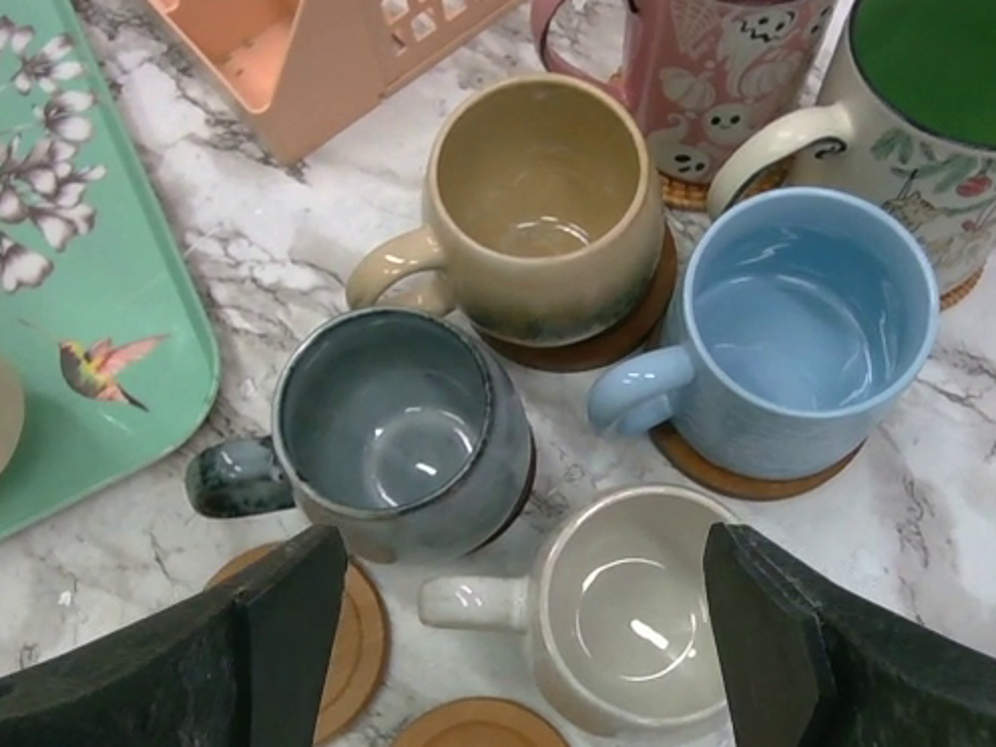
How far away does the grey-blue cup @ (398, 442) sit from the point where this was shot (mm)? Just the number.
356
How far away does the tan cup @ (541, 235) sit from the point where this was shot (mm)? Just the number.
381
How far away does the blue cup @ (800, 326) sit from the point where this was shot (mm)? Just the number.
363
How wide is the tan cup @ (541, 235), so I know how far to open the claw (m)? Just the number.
0.096
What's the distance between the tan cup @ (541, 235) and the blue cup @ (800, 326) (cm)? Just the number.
12.9
